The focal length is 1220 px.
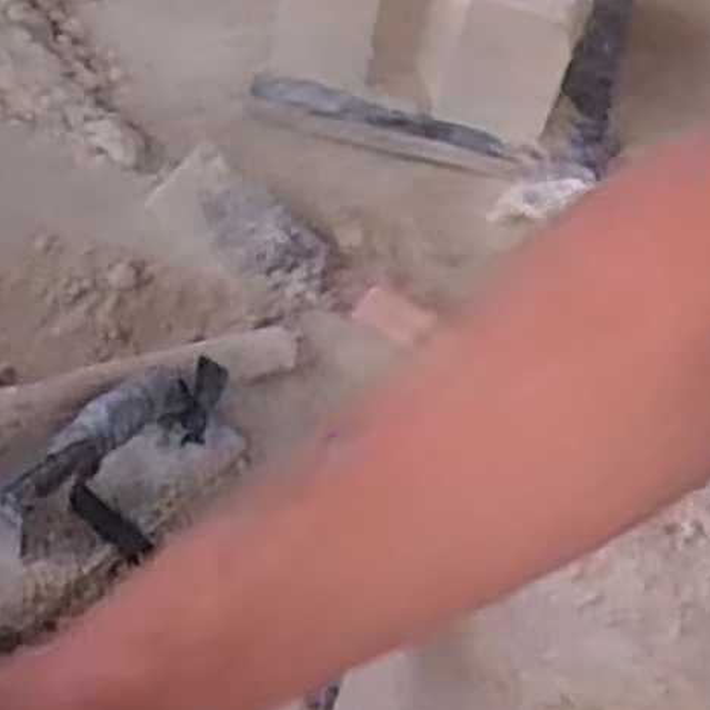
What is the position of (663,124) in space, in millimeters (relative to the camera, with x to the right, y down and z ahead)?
(242, -183, 1008)

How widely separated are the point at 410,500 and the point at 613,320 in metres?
0.07

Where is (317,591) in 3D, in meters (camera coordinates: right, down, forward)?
(-0.009, 0.054, 0.277)

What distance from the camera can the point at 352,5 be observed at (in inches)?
33.22

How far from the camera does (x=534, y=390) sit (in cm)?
29.2

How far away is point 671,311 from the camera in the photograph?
0.990ft

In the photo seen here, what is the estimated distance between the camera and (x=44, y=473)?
22.56 inches

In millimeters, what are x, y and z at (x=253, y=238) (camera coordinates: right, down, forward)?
(-64, -73, 762)

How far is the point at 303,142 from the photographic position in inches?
33.81

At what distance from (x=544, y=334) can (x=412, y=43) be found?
1.997 feet

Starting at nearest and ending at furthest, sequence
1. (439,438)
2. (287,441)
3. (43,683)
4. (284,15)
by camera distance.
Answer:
(43,683) → (439,438) → (287,441) → (284,15)

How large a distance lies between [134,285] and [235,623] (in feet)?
1.65

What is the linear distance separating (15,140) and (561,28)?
14.26 inches

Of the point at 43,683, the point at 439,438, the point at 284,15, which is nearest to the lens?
the point at 43,683

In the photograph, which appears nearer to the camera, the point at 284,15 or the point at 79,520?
the point at 79,520

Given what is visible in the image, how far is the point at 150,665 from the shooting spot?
258mm

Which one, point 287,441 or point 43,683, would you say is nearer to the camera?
point 43,683

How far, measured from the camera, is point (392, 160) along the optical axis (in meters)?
0.86

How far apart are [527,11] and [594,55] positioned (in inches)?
8.68

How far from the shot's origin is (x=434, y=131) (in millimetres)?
876

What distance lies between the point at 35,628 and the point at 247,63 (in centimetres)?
50.0

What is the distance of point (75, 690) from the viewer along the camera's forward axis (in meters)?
0.25
